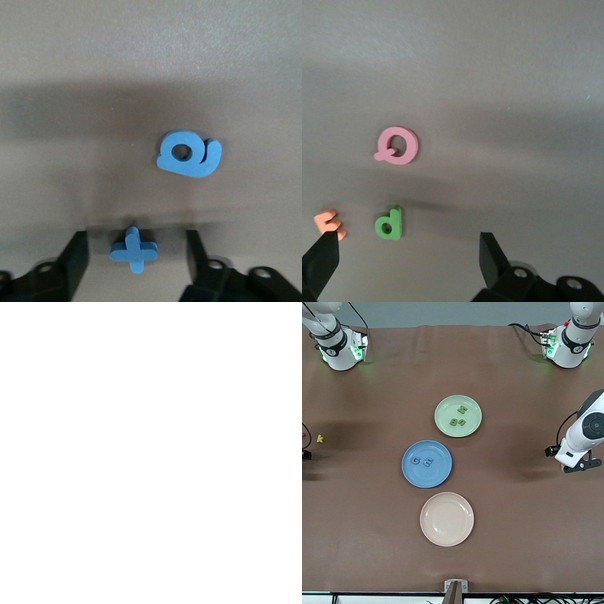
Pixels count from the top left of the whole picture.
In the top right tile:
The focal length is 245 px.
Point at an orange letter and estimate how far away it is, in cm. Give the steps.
Location: (329, 223)
Edges: (319, 231), (341, 221)
Size in pixels = √((341 - 319)² + (231 - 221)²) = 24 px
Actual size ≈ 2.4 cm
Distance from the camera = focal length · actual size / size in pixels = 245 · 2.4 / 24 = 24.5 cm
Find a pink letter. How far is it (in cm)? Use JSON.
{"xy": [397, 144], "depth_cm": 20.8}
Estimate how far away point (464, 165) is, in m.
0.204
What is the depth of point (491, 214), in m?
0.212
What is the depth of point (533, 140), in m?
0.189
